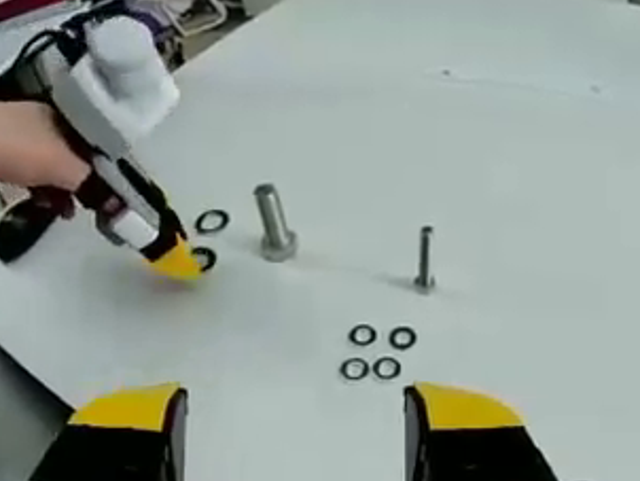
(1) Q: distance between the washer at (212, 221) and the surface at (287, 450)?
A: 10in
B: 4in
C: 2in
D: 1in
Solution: A
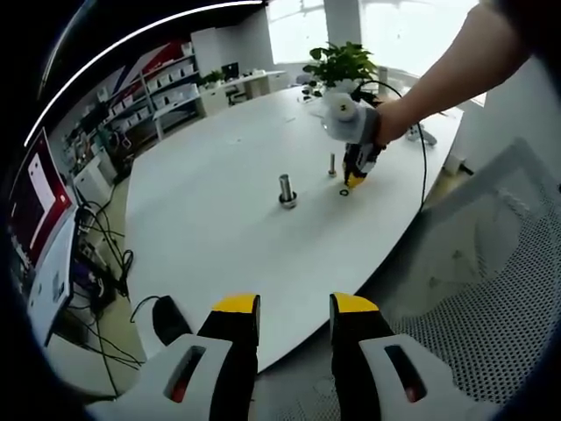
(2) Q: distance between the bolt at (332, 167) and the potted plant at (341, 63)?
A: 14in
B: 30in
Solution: B
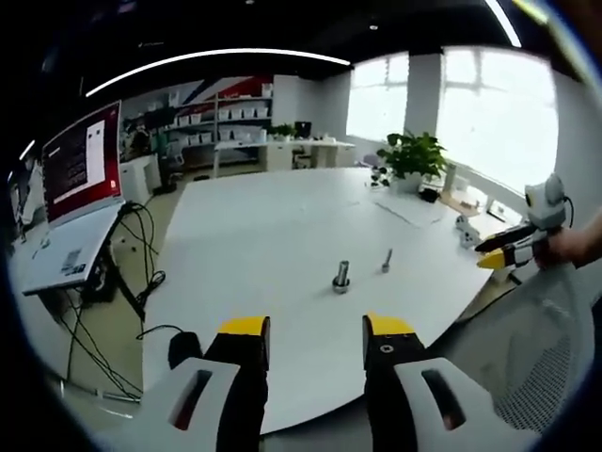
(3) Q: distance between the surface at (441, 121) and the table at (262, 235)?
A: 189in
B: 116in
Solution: B
